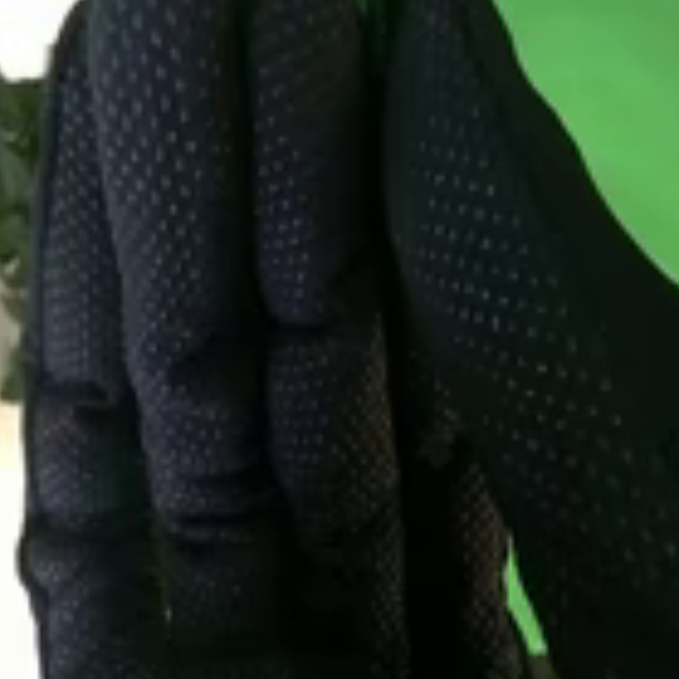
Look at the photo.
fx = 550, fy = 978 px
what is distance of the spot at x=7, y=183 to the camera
about 2.78 m
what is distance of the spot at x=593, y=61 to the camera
about 1.25 m
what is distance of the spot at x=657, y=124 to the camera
about 1.24 m
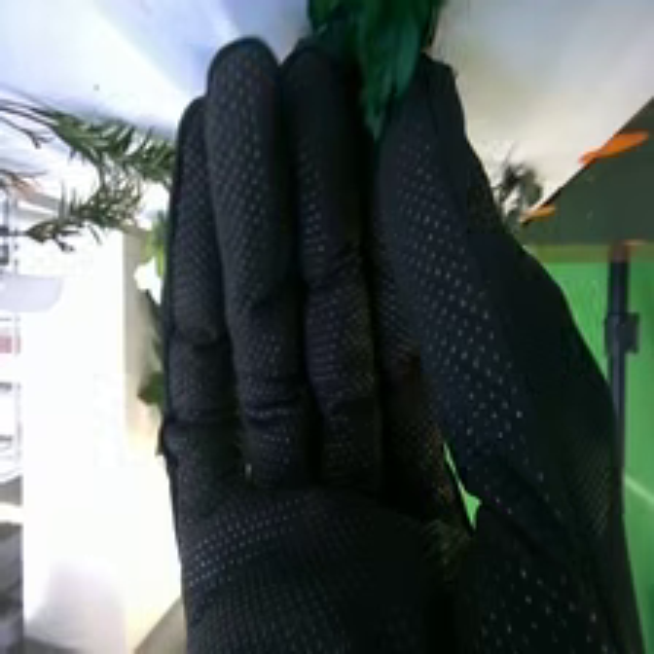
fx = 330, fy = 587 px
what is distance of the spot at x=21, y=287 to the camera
about 2.48 m
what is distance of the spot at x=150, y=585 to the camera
about 2.99 m
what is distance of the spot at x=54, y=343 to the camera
about 2.87 m
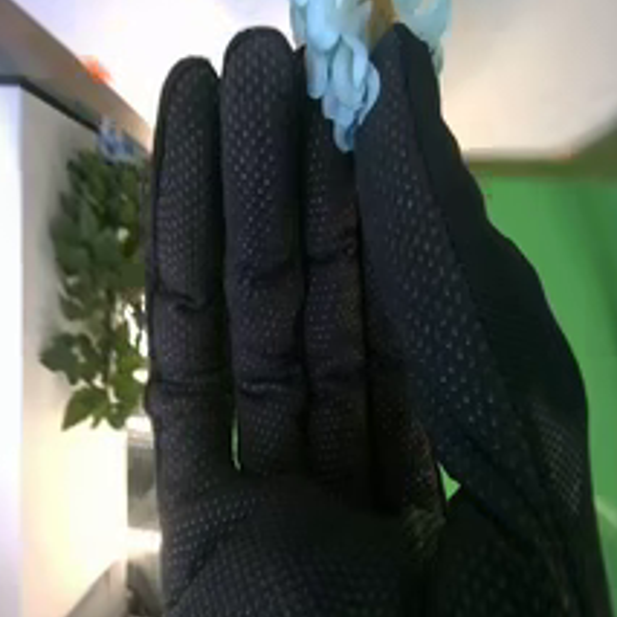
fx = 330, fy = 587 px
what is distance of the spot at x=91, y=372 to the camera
about 2.64 m
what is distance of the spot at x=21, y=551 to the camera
about 2.33 m
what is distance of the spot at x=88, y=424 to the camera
about 2.84 m
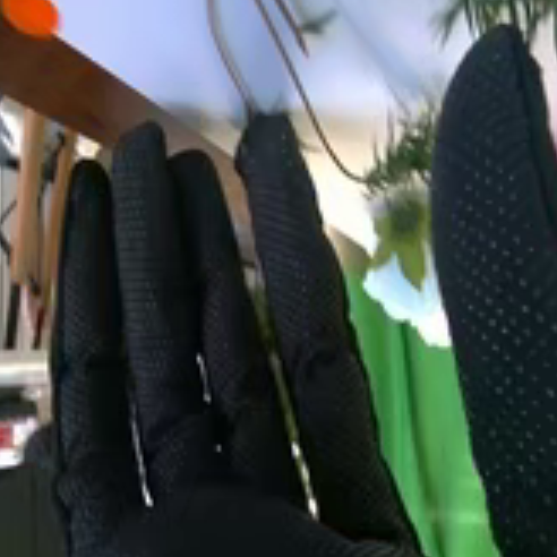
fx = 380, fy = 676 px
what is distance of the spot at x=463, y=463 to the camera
about 1.26 m
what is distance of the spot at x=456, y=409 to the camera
about 1.29 m
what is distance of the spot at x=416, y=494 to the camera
about 1.32 m
